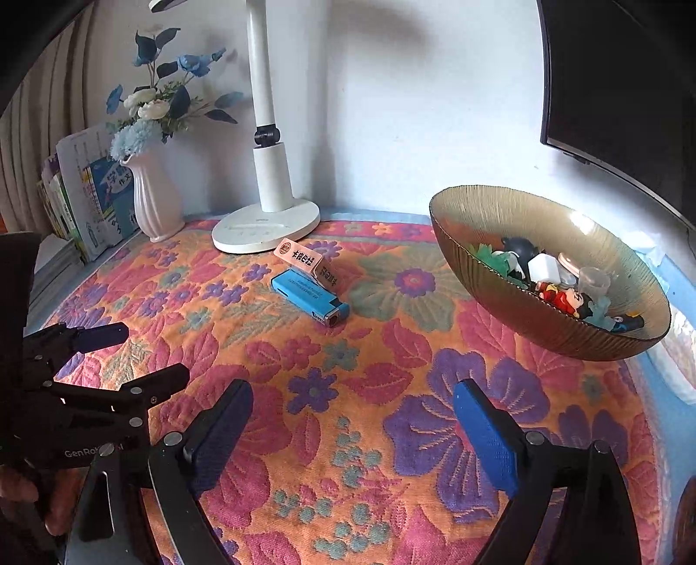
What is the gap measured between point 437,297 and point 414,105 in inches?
11.34

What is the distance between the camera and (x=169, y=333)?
0.205m

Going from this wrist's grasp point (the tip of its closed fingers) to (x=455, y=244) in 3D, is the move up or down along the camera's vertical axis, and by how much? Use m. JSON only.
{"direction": "up", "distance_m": 0.077}

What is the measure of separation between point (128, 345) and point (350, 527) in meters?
0.245

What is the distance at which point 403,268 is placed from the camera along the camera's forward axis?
0.878ft

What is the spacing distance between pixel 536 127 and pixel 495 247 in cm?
22.3

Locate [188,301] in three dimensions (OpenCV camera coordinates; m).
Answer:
(-0.167, -0.007, 0.239)

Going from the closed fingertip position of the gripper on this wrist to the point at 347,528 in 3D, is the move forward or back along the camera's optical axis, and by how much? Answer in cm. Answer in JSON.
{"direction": "back", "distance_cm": 3.0}

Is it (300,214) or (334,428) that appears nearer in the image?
(334,428)

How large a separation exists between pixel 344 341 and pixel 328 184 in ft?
1.035

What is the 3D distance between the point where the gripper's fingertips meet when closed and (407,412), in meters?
0.047

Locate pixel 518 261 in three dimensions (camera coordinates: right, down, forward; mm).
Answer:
(178, -49, 241)

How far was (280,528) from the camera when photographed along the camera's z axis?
0.320 feet

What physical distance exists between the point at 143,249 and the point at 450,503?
50.2cm

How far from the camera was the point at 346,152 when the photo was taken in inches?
14.46

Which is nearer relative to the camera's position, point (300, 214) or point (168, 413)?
point (168, 413)

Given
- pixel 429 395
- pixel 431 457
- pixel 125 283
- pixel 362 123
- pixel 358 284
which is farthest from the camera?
pixel 362 123

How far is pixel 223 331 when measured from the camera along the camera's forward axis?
0.205m

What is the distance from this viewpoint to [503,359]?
0.568 ft

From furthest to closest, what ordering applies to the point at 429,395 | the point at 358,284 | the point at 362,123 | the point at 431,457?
the point at 362,123 → the point at 358,284 → the point at 429,395 → the point at 431,457

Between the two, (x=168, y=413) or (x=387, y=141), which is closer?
(x=168, y=413)

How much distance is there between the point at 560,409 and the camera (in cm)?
13.4

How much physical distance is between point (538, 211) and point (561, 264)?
3.53 inches

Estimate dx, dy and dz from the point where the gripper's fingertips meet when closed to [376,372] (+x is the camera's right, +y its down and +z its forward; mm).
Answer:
(15, 6, 45)

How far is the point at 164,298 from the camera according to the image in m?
0.246

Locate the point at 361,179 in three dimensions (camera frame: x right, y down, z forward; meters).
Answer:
(0.017, -0.205, 0.393)

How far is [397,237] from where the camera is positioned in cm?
31.3
